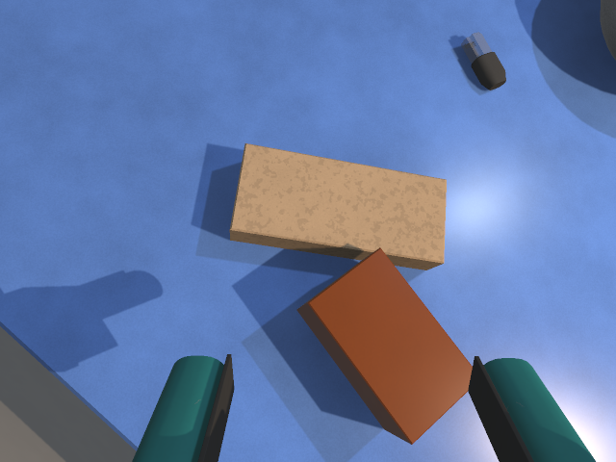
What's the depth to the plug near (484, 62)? 260 millimeters
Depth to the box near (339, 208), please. 210 millimeters
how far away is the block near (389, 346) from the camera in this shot 182 millimeters
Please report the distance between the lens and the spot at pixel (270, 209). 204 millimeters
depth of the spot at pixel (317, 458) 200 millimeters
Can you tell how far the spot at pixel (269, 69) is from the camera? 248 millimeters
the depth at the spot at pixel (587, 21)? 297 millimeters
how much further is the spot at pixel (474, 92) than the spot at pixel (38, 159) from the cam 52 millimeters
